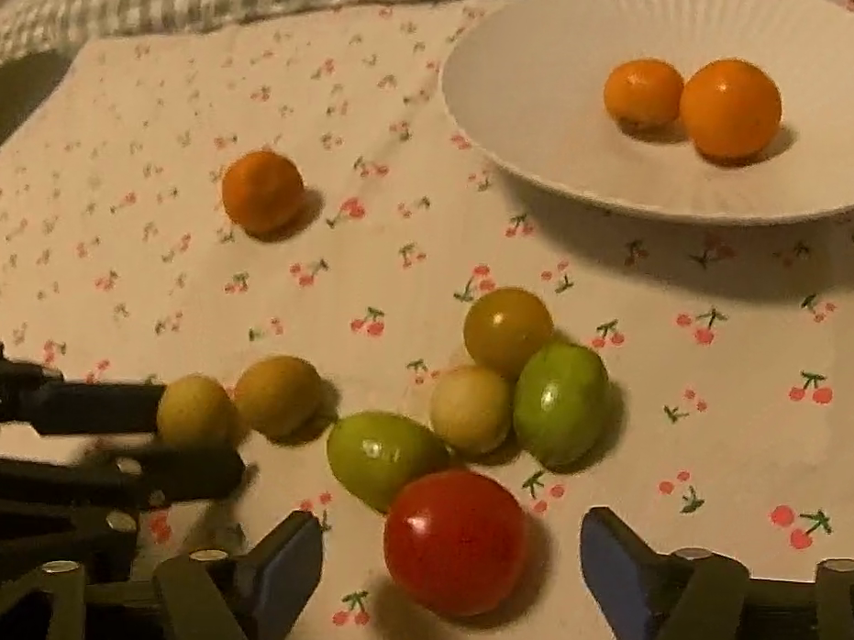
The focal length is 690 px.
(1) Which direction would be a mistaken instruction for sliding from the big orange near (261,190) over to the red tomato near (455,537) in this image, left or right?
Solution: left
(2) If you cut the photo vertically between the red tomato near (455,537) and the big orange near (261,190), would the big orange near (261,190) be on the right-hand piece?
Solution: no
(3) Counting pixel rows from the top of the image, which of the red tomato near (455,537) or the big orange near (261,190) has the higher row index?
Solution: the red tomato
